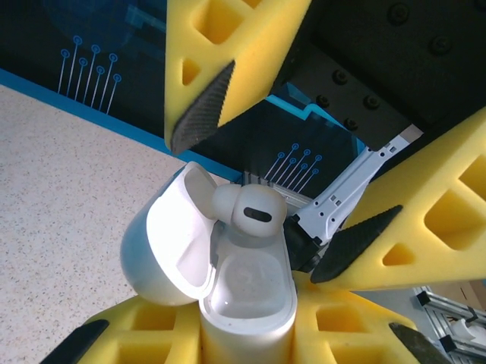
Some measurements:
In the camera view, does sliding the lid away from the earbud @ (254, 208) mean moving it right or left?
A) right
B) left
B)
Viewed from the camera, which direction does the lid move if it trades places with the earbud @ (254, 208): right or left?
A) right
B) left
A)
